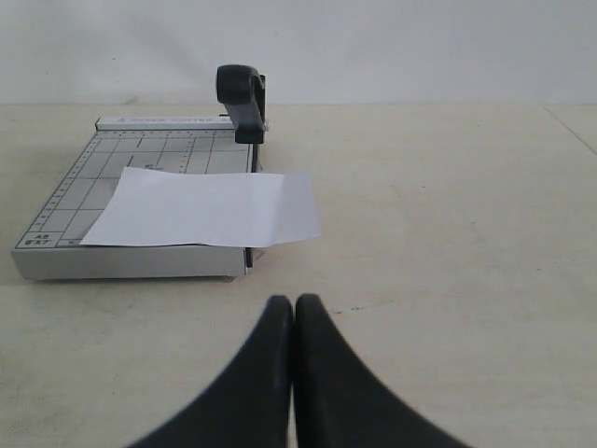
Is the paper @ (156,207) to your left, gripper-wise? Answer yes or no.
yes

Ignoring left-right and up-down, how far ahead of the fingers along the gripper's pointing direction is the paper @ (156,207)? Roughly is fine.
27 centimetres

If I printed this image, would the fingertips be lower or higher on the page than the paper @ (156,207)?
lower

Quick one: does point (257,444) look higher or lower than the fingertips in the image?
lower

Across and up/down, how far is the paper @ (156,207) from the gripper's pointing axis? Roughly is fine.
12 centimetres to the left and 7 centimetres down

